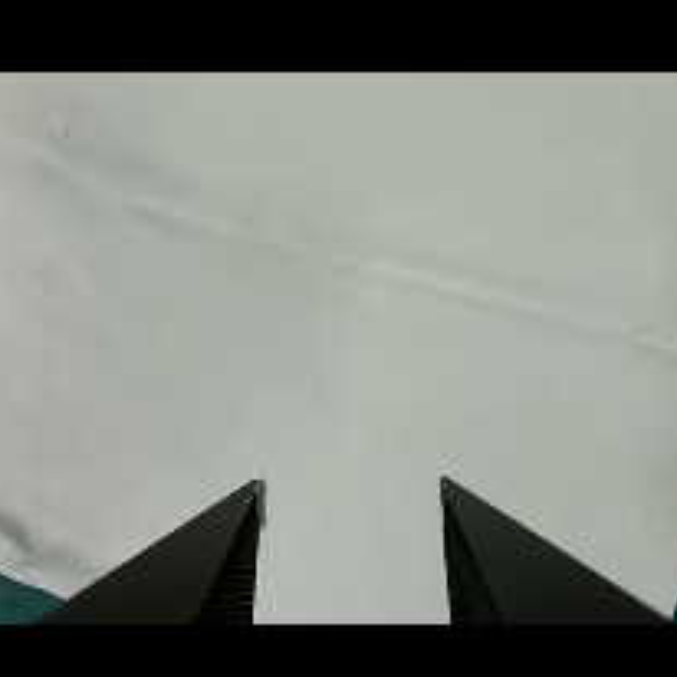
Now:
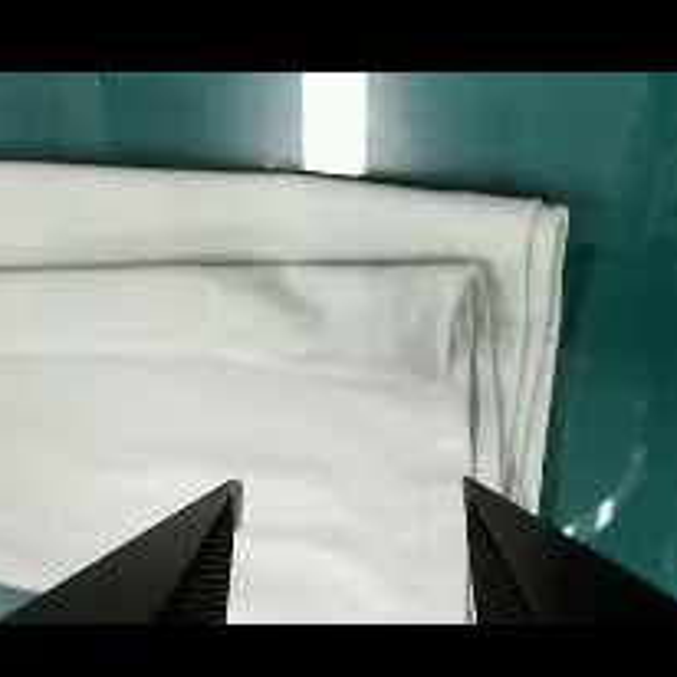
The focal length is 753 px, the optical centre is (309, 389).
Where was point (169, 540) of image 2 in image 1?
on the gripper
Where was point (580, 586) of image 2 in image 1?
on the gripper
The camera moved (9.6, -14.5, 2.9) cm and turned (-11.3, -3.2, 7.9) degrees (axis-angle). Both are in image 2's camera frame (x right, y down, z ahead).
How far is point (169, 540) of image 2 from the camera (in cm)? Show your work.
Same point in image 1: it moves with the camera, so can't triangulate
Depth ≈ 13.5 cm
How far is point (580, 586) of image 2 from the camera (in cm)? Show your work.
Same point in image 1: it moves with the camera, so can't triangulate
Depth ≈ 11.4 cm
